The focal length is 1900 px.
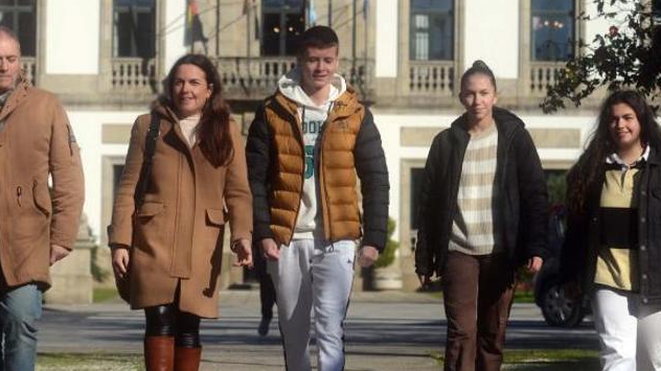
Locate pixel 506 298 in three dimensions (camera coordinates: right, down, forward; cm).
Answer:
(86, 55, 925)

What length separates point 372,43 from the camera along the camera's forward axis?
142 feet

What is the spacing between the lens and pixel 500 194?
9215 millimetres

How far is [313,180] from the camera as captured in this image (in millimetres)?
8992

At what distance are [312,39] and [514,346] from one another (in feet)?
32.6

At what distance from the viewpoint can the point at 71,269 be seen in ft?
105

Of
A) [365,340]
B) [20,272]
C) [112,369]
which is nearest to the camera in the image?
[20,272]

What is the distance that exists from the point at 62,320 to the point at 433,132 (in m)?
18.8

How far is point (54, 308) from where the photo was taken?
30.0 m

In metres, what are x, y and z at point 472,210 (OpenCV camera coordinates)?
(0.69, 0.12, 9.22)

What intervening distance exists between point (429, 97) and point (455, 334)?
34.2 metres

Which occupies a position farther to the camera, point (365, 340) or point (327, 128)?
point (365, 340)

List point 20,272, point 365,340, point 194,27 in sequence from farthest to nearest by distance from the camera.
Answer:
point 194,27 → point 365,340 → point 20,272

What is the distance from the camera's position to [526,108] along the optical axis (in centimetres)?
4288

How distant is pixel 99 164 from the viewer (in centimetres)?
4303

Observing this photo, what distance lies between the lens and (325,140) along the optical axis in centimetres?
898

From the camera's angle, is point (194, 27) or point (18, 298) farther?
point (194, 27)

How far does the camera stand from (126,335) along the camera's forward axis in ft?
68.2

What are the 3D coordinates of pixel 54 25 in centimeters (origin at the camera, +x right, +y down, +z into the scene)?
(-629, -365, 4334)

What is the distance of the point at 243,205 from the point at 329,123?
569 millimetres

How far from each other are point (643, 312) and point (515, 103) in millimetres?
34081

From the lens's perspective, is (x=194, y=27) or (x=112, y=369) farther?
(x=194, y=27)

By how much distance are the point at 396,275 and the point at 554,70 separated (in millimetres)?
6146
